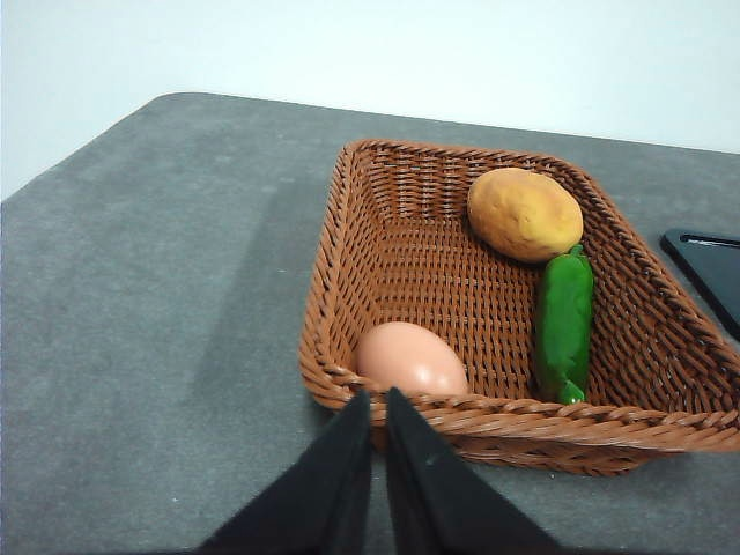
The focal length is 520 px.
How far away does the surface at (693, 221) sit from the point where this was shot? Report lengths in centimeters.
52.1
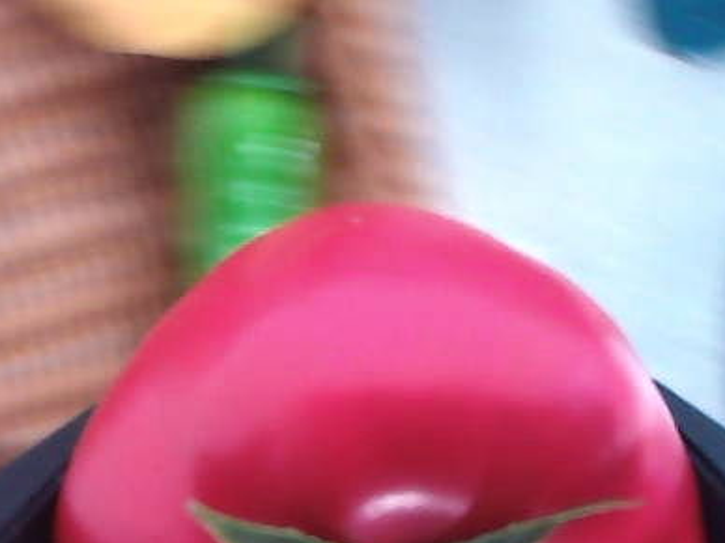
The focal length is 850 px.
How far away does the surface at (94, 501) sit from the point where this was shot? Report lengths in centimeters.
8.6
